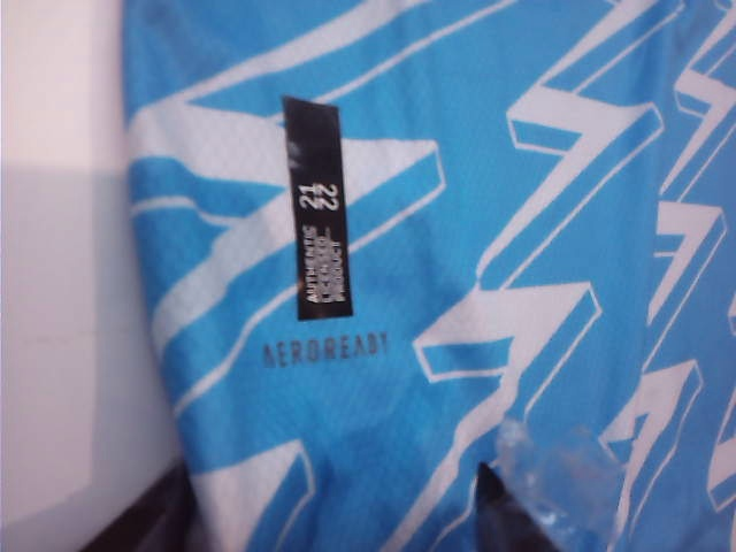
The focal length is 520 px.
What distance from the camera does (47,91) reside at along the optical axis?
8.6cm

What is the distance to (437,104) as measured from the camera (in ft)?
0.423

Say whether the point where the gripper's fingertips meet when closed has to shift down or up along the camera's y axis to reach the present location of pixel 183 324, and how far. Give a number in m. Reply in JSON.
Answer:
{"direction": "up", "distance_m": 0.030}

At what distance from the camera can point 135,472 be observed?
93mm

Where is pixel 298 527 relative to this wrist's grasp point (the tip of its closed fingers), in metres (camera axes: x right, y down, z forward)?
(-0.007, 0.012, 0.010)

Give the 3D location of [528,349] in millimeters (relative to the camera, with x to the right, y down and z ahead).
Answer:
(42, 20, 145)

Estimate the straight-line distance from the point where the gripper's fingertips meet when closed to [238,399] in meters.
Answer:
0.023

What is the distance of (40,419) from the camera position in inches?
3.32

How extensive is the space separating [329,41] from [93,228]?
0.200 ft

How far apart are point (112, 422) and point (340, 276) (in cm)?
5.0

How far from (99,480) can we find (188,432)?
0.016 metres

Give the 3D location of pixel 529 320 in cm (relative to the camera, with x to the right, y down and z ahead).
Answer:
(4.2, 1.2, 14.6)

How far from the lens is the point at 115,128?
9.1 centimetres

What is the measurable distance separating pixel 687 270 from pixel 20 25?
0.712 ft

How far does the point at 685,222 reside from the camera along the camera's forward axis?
20.4 centimetres

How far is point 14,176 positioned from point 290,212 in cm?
4.5

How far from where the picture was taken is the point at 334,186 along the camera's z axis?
0.110m

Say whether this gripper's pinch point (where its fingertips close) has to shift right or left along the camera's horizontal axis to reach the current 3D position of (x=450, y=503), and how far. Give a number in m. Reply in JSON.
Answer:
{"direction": "right", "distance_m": 0.026}

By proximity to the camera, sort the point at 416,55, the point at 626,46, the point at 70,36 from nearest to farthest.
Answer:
the point at 70,36 < the point at 416,55 < the point at 626,46

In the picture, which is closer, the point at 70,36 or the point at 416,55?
the point at 70,36

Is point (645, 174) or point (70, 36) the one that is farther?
point (645, 174)

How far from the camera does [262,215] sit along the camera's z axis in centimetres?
10.1

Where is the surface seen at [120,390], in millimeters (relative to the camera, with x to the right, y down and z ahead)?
(-45, 20, 91)

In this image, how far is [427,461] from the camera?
0.119 meters

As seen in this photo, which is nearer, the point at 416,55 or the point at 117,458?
the point at 117,458

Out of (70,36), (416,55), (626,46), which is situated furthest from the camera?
(626,46)
